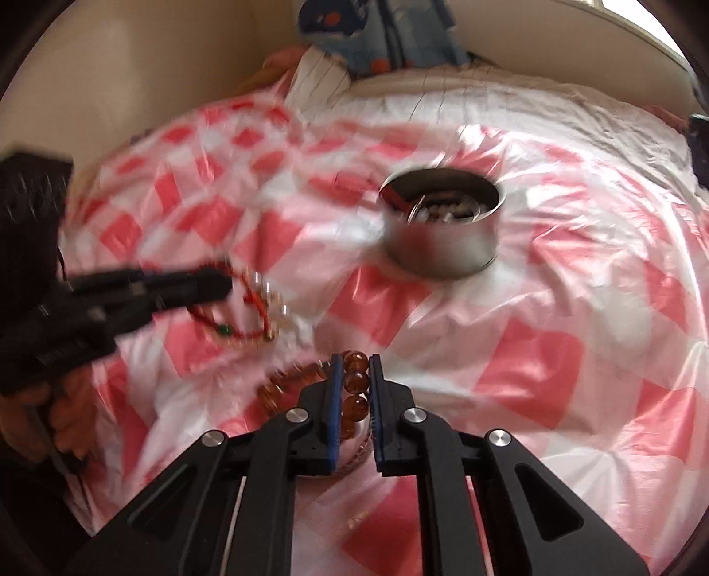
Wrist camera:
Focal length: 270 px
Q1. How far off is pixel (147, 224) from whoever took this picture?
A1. ~28.7 centimeters

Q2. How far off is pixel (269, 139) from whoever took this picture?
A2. ~45.6 centimeters

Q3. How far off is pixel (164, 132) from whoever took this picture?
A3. ~34.7 centimeters

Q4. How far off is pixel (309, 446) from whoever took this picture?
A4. ~6.6 centimeters

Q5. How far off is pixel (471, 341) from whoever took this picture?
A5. ~14.6 centimeters

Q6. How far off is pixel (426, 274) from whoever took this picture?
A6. ~19.7 centimeters

